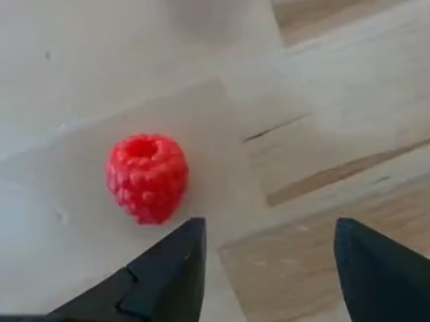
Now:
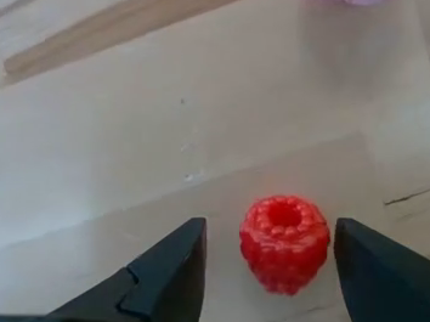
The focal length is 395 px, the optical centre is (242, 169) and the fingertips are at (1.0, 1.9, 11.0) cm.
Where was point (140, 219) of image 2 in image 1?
[20, 168]
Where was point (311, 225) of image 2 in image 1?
[166, 155]
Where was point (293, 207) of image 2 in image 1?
[152, 142]
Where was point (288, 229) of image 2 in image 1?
[143, 159]
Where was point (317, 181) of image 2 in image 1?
[183, 124]
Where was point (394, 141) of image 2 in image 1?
[246, 84]
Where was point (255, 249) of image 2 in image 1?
[115, 181]
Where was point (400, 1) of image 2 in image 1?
out of view
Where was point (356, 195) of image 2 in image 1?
[218, 134]
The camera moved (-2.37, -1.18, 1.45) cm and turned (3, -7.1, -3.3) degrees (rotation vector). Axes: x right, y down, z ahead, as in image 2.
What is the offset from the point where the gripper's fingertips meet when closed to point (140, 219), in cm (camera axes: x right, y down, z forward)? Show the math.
Same point in image 1: (20, 168)
Lens distortion: small
With the camera's turn undone = (20, 168) rotated by (-3, 7.1, 3.3) degrees = (80, 177)
Disparity in x = 80 - 140 = -60 px
Pixels from centre = 80 - 242 = -162 px
Depth = (focal length * move right - pixels from centre * move ahead) / disparity = (395 * (-2.37) - (-162) * 1.45) / (-60) = (-936.15 - (-234.9)) / (-60) = -701.25 / (-60) = 11.7 cm
Right of the camera = (x - centre x) * depth / focal length = (140 - 242) * 11.7 / 395 = -3.0 cm
Down from the camera = (y - centre y) * depth / focal length = (219 - 169) * 11.7 / 395 = 1.5 cm
From the fingertips = (right, down, depth) - fingertips = (-3.0, 1.5, 11.7) - (1.0, 1.9, 11.0) = (-4.0, -0.4, 0.7) cm
Is that point where the fingertips would close? maybe
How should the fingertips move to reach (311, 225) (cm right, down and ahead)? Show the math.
Same point in image 1: (166, 155)
Lens distortion: small
With the camera's turn undone = (166, 155) rotated by (-3, 7.1, 3.3) degrees = (216, 173)
Disparity in x = 216 - 311 = -95 px
Pixels from centre = 216 - 242 = -26 px
Depth = (focal length * move right - pixels from centre * move ahead) / disparity = (395 * (-2.37) - (-26) * 1.45) / (-95) = (-936.15 - (-37.7)) / (-95) = -898.45 / (-95) = 9.5 cm
Right of the camera = (x - centre x) * depth / focal length = (311 - 242) * 9.5 / 395 = 1.7 cm
Down from the camera = (y - centre y) * depth / focal length = (225 - 169) * 9.5 / 395 = 1.3 cm
From the fingertips = (right, down, depth) - fingertips = (1.7, 1.3, 9.5) - (1.0, 1.9, 11.0) = (0.7, -0.6, -1.5) cm
Is that point where the fingertips would close? maybe
